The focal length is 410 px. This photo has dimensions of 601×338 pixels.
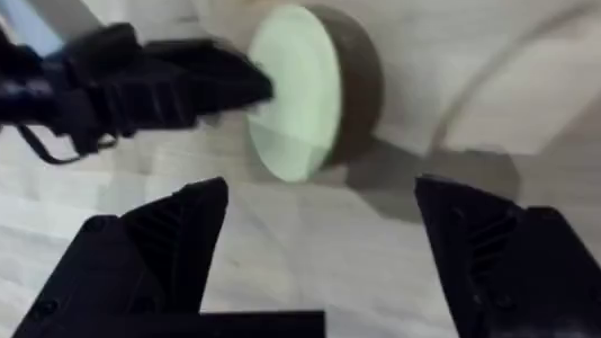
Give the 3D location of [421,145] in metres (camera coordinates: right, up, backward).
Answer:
(0.077, 0.015, -0.257)

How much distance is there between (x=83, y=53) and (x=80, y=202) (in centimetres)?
30.6

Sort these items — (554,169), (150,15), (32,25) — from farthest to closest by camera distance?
(150,15)
(32,25)
(554,169)

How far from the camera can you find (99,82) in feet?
0.830

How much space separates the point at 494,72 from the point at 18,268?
699 millimetres

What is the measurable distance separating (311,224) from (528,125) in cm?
16.6

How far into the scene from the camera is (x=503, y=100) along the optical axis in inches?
8.87

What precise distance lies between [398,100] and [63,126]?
23.1 centimetres

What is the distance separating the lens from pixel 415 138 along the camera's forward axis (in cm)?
25.8

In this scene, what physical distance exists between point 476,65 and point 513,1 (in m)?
0.037

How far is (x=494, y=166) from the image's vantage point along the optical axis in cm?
23.5

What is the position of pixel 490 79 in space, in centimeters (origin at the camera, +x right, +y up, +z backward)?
(10.7, 5.1, -22.7)

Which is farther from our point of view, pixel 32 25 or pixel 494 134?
pixel 32 25

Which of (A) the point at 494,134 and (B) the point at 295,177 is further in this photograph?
(B) the point at 295,177

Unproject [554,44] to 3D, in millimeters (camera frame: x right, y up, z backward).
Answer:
(132, 65, -207)

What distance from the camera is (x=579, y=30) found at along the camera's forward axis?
199 mm

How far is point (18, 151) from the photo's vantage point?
0.567 m

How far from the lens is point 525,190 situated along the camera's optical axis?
0.229m

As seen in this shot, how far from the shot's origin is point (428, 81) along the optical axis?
0.247 meters

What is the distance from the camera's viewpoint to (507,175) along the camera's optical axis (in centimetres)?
23.2

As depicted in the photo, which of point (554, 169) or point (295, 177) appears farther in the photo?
point (295, 177)

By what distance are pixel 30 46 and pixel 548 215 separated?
0.297 meters

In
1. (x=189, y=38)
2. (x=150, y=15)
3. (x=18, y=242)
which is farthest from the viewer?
(x=18, y=242)
